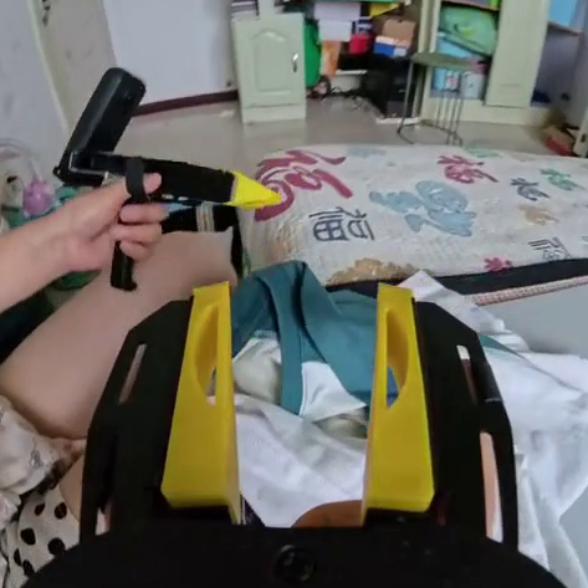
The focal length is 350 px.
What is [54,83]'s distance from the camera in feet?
5.928

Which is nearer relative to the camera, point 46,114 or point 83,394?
point 83,394

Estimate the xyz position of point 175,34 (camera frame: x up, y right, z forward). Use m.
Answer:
(2.447, -1.128, 2.677)

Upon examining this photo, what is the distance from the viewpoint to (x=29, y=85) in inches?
61.65

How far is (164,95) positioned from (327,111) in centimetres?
168.9

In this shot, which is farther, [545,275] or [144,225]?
[545,275]

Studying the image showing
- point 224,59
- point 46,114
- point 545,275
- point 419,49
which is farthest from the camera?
point 224,59

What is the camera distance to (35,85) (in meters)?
1.623

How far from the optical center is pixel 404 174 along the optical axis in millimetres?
774

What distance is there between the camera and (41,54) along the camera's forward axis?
5.193ft

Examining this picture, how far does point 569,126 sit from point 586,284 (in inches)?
125.11

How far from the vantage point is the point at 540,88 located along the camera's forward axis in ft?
9.001

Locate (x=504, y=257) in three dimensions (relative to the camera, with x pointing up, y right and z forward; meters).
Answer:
(0.064, 0.367, 0.545)

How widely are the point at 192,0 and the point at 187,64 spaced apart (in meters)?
0.631

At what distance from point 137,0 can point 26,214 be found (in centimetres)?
259.3

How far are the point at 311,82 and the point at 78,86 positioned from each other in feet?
6.490

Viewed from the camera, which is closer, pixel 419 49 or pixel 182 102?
pixel 419 49

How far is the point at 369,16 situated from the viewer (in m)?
2.500

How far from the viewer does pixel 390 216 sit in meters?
0.649

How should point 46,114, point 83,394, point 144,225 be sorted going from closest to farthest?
point 144,225
point 83,394
point 46,114

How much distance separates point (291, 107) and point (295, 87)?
0.570 feet

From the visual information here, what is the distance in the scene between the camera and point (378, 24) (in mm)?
2436

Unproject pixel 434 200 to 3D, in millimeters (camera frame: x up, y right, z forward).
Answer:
(199, 299, 695)
